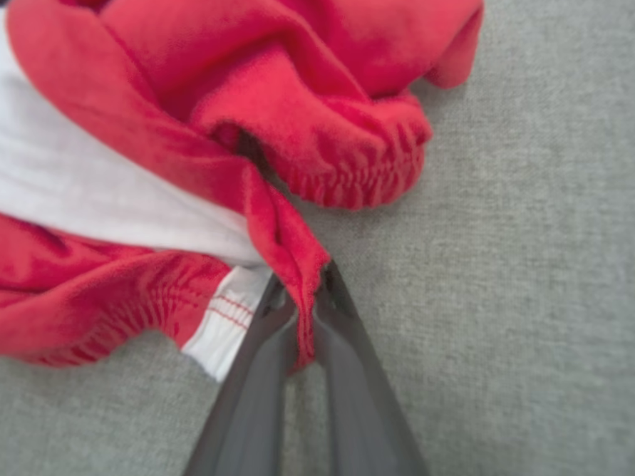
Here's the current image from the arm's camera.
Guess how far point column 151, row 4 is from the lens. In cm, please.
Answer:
Roughly 6.3 centimetres.
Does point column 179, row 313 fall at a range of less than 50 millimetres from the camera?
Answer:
Nope.
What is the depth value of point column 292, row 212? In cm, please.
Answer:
Roughly 8.6 centimetres.
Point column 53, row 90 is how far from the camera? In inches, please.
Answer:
Roughly 2.3 inches.
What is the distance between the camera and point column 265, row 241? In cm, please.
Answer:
Roughly 8.1 centimetres.
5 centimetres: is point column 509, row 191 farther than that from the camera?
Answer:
Yep.
